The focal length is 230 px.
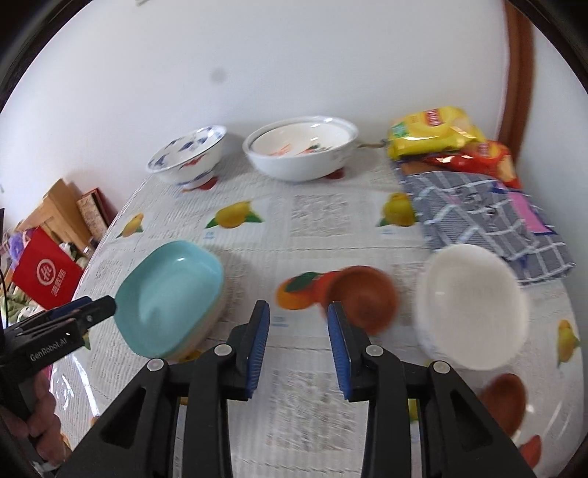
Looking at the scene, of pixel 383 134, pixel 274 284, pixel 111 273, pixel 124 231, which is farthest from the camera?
pixel 383 134

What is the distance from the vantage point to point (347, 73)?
0.349 m

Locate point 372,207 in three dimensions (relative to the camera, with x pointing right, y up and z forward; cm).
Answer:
(10.5, 6.1, 31.1)

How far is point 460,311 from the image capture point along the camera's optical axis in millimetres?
186

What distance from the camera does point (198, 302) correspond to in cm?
23.7

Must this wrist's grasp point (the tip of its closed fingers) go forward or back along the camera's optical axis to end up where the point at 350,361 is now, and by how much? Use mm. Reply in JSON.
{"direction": "back", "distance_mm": 58}

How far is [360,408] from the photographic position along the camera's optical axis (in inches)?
6.24

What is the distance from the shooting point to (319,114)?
42.4 cm

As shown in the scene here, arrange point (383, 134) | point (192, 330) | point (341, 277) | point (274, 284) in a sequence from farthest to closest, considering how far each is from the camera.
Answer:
1. point (383, 134)
2. point (274, 284)
3. point (341, 277)
4. point (192, 330)

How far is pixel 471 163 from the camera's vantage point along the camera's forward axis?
29.8 centimetres

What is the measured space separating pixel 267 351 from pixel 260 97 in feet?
1.548

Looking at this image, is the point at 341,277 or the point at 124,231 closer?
the point at 341,277

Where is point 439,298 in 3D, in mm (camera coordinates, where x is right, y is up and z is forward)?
(134, -45, 184)

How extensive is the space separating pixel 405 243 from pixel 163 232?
378mm

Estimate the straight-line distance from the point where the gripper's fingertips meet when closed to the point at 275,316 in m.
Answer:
0.107

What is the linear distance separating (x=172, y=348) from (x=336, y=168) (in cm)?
32.8

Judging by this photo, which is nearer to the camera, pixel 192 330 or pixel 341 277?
pixel 192 330

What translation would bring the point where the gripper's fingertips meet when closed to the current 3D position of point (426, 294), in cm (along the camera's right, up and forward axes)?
(10.4, 0.1, 3.3)

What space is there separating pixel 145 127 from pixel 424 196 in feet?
2.133

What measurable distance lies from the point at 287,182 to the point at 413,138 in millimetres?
240

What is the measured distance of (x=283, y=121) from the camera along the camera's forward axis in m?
0.420

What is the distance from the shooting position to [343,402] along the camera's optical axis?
0.542 ft

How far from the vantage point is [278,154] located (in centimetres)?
41.9

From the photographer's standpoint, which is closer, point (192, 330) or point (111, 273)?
point (192, 330)

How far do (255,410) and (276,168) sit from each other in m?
0.313

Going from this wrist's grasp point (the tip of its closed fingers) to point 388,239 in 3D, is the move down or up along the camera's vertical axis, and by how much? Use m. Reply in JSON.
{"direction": "up", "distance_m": 0.051}

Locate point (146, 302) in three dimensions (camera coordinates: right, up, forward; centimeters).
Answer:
(-19.7, -6.6, 23.8)
